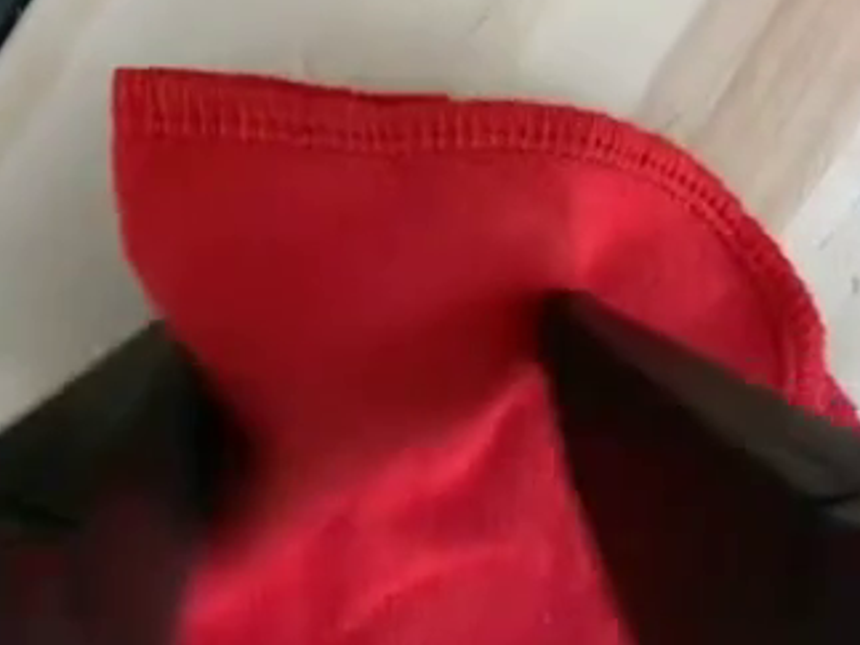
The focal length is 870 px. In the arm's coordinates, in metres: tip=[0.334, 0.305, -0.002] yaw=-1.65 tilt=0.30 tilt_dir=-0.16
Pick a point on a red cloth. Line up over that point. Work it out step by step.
Red cloth: pixel (358, 227)
Going straight down, the gripper lands at: (398, 344)
Offset right in the image ≈ -0.006 m
Offset up in the image ≈ 0.016 m
Image right, in the arm's axes = (cos(yaw), sin(yaw)) = (cos(-1.65), sin(-1.65)) = (-0.079, -0.997)
Image up, in the arm's axes = (-sin(yaw), cos(yaw)) = (0.997, -0.079)
Move = offset right × image right + offset up × image up = -0.006 × (-0.079, -0.997) + 0.016 × (0.997, -0.079) = (0.016, 0.005) m
Target = tip + move = (0.334, 0.305) + (0.016, 0.005) = (0.350, 0.310) m
Length of the move = √(0.016² + 0.005²) = 0.017 m
Lined up to begin with (within 0.02 m)? 0.017 < 0.02, so yes
